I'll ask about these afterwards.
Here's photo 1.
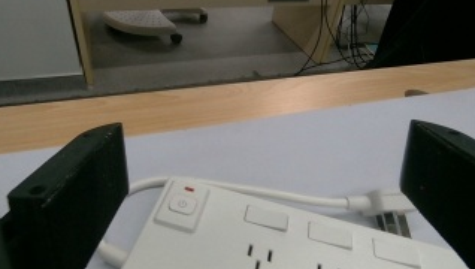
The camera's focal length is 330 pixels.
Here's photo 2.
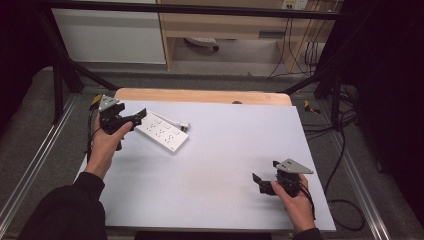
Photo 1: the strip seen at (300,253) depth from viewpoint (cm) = 21
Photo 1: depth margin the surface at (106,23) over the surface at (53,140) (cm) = 141
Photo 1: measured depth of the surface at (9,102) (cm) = 124
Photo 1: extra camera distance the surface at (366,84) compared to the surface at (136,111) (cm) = 11
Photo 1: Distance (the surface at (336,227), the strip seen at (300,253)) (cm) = 4
